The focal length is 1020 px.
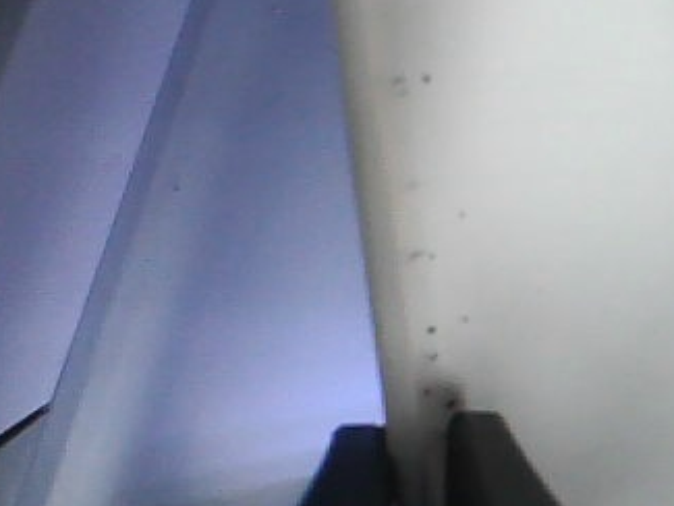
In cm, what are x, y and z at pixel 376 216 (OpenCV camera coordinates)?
(0.5, -0.5, 13.1)

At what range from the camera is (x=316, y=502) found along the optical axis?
0.312 feet

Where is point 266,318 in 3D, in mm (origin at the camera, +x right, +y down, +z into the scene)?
(-68, 63, 986)

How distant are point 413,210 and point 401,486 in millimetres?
35

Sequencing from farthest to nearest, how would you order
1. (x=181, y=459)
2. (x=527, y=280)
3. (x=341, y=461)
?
(x=181, y=459) > (x=527, y=280) > (x=341, y=461)

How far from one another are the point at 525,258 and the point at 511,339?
1.1 centimetres

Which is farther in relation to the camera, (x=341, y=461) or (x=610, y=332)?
(x=610, y=332)

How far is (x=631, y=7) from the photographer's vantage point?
0.430ft

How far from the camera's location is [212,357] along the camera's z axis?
98.3cm

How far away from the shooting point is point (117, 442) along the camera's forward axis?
993 mm

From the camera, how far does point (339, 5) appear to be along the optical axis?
0.132 m

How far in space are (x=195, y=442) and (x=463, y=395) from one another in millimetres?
884

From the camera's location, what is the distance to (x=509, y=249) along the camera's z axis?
130 mm

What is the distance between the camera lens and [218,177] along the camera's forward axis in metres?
0.981

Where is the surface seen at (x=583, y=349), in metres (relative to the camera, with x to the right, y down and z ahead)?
(0.032, 0.013, 0.133)

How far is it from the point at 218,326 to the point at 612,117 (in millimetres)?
867

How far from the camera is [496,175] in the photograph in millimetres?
131

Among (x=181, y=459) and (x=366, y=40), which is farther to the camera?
(x=181, y=459)

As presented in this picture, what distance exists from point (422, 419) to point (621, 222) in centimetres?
3.7

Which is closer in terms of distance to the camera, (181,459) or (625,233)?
(625,233)

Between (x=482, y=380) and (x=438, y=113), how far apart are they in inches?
1.38

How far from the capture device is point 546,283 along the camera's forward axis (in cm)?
13.1

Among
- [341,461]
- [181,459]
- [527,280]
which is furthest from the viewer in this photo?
[181,459]
